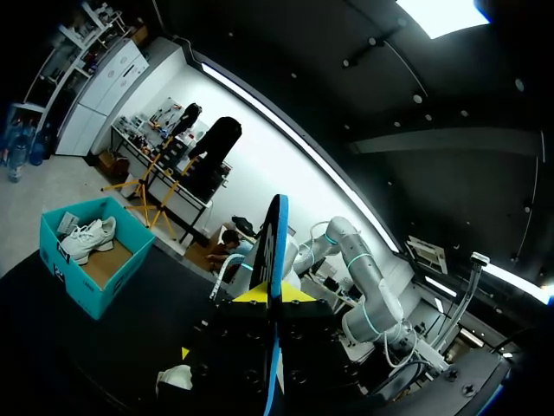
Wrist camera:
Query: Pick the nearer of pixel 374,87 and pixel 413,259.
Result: pixel 374,87
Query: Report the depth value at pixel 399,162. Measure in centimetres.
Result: 259
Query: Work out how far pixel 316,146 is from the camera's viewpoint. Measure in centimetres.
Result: 293
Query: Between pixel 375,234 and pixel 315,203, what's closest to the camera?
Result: pixel 315,203
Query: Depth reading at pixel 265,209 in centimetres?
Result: 331
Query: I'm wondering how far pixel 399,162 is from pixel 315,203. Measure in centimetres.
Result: 182
